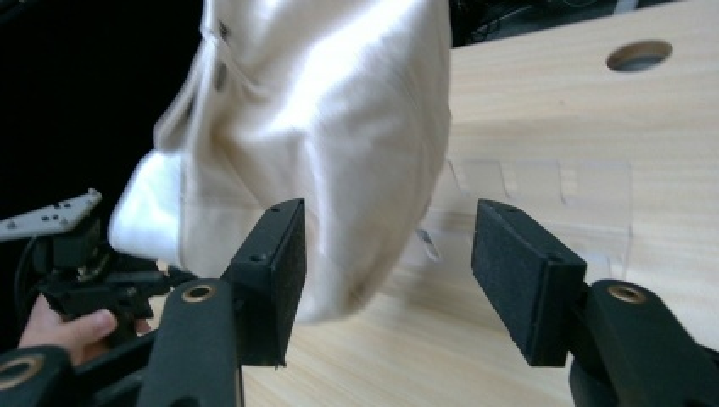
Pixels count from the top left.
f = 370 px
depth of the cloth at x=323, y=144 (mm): 160
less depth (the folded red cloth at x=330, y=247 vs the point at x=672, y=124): can't see any folded red cloth
